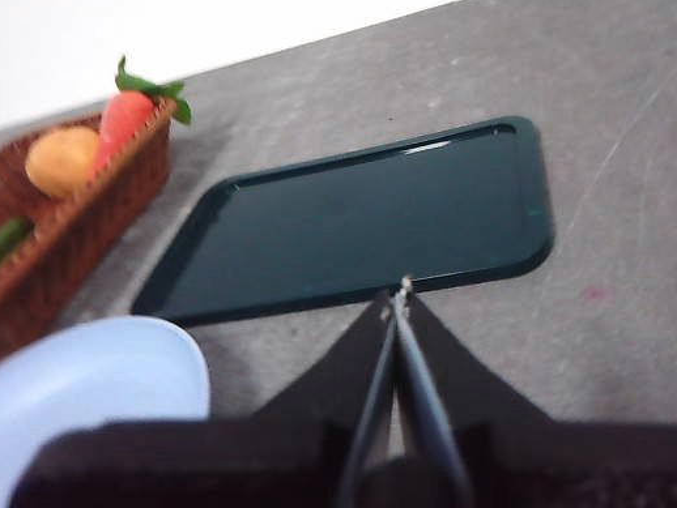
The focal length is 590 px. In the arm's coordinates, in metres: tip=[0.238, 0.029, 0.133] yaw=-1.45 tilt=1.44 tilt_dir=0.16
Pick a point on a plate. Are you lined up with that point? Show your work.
Plate: at (122, 367)
Spot straight below the gripper: below the picture
Gap right in the picture ≈ -0.192 m
Gap up in the picture ≈ 0.147 m
Picture right, in the arm's axes = (cos(yaw), sin(yaw)) = (cos(-1.45), sin(-1.45)) = (0.121, -0.993)
Picture up, in the arm's axes = (-sin(yaw), cos(yaw)) = (0.993, 0.121)
Move = gap right × picture right + gap up × picture up = -0.192 × (0.121, -0.993) + 0.147 × (0.993, 0.121) = (0.123, 0.208) m
Target = tip + move = (0.238, 0.029) + (0.123, 0.208) = (0.361, 0.237) m
Distance to move = √(0.123² + 0.208²) = 0.242 m
Lined up (within 0.02 m)? 0.242 ≥ 0.02, so no
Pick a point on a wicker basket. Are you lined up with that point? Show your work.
Wicker basket: at (12, 306)
Spot straight below the gripper: below the picture
Gap right in the picture ≈ -0.265 m
Gap up in the picture ≈ 0.184 m
Picture right, in the arm's axes = (cos(yaw), sin(yaw)) = (cos(-1.45), sin(-1.45)) = (0.121, -0.993)
Picture up, in the arm's axes = (-sin(yaw), cos(yaw)) = (0.993, 0.121)
Move = gap right × picture right + gap up × picture up = -0.265 × (0.121, -0.993) + 0.184 × (0.993, 0.121) = (0.151, 0.285) m
Target = tip + move = (0.238, 0.029) + (0.151, 0.285) = (0.389, 0.314) m
Distance to move = √(0.151² + 0.285²) = 0.323 m
Lined up (within 0.02 m)? 0.323 ≥ 0.02, so no
